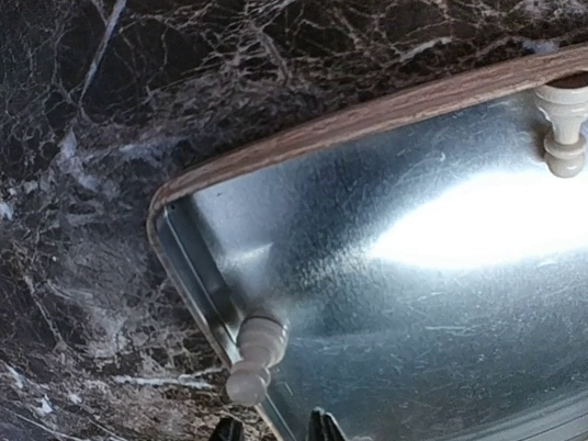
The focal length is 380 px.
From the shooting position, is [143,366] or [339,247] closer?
[339,247]

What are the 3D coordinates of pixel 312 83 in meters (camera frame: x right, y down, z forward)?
(0.005, -0.033, 0.087)

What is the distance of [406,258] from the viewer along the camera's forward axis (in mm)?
103

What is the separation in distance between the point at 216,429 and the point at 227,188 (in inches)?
2.46

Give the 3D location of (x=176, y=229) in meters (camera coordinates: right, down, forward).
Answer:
(-0.034, 0.003, 0.106)

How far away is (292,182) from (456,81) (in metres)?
0.048

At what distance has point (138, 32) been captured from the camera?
0.276ft

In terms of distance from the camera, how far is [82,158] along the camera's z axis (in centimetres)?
10.0

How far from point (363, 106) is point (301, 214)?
0.034 metres

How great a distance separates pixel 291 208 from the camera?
100 millimetres

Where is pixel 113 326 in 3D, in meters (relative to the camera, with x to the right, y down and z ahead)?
(-0.068, 0.040, 0.127)

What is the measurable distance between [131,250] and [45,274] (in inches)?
1.77

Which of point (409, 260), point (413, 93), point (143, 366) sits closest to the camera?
point (413, 93)

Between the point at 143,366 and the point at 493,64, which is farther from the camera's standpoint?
the point at 143,366

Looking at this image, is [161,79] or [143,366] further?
[143,366]

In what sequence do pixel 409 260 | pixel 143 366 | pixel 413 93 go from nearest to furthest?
pixel 413 93
pixel 409 260
pixel 143 366

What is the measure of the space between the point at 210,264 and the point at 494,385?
0.115 metres

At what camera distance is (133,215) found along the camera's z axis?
107mm

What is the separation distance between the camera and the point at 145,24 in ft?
0.273

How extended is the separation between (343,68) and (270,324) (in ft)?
0.254

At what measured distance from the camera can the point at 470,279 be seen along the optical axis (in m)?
0.104

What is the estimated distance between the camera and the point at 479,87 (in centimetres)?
7.3

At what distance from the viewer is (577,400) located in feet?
0.412
